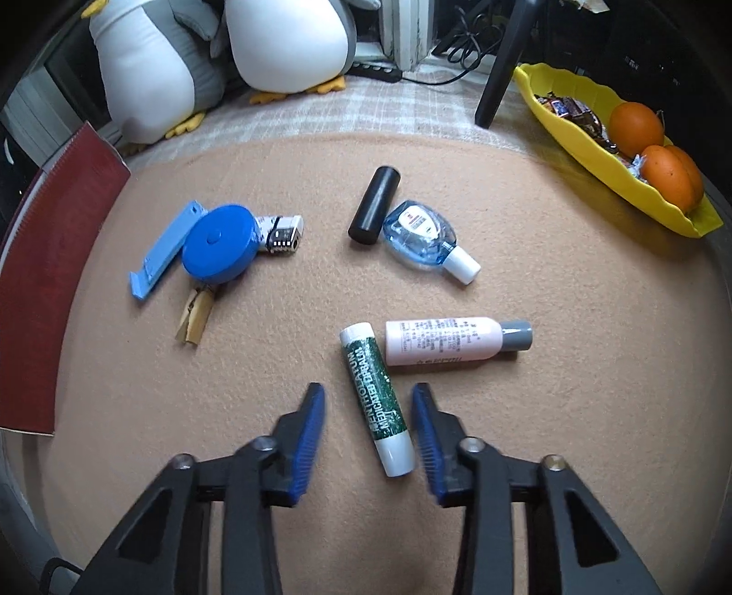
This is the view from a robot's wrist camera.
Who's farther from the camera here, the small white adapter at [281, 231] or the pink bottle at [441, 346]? The small white adapter.
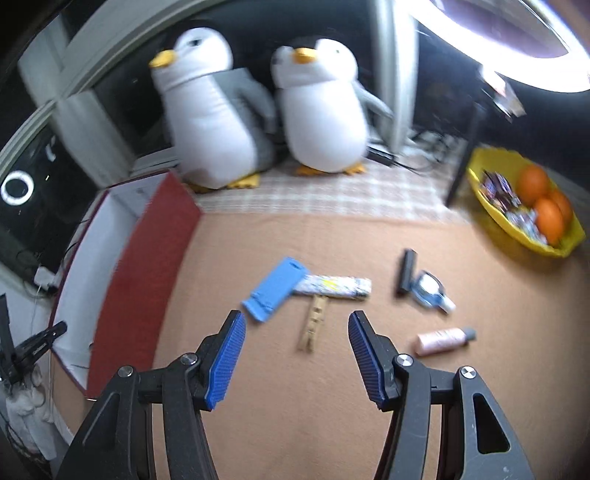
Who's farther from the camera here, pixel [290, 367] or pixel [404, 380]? Pixel [290, 367].
